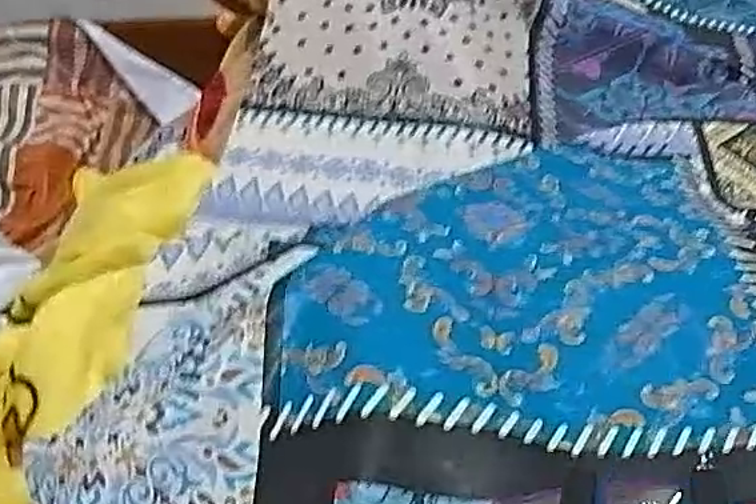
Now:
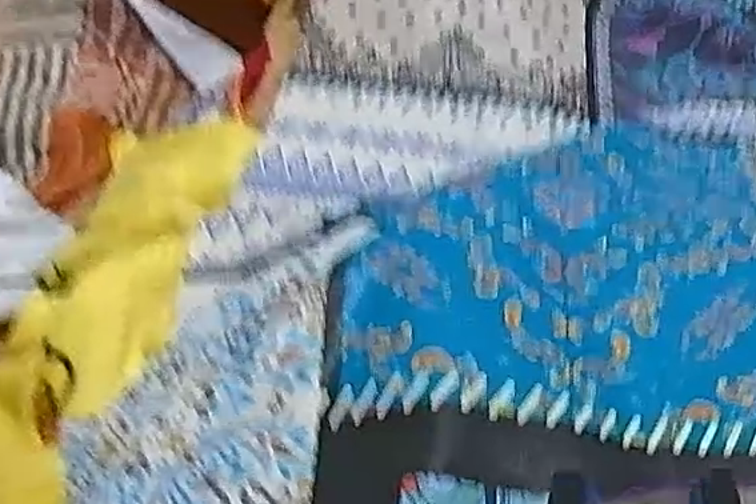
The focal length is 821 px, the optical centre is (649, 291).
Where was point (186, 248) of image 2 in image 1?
[142, 276]
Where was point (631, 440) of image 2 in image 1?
[556, 446]
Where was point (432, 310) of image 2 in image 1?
[365, 326]
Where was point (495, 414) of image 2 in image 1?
[423, 424]
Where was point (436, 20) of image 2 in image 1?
[382, 50]
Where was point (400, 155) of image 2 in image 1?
[349, 182]
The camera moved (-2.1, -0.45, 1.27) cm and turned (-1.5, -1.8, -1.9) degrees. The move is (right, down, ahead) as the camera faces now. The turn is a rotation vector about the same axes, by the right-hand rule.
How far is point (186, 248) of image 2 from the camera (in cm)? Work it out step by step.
In image 1: (142, 276)
Lens distortion: too large to triangulate
Depth by eye: about 37.9 cm
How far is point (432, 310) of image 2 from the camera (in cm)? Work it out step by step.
In image 1: (365, 326)
Lens distortion: too large to triangulate
Depth by eye: about 29.4 cm
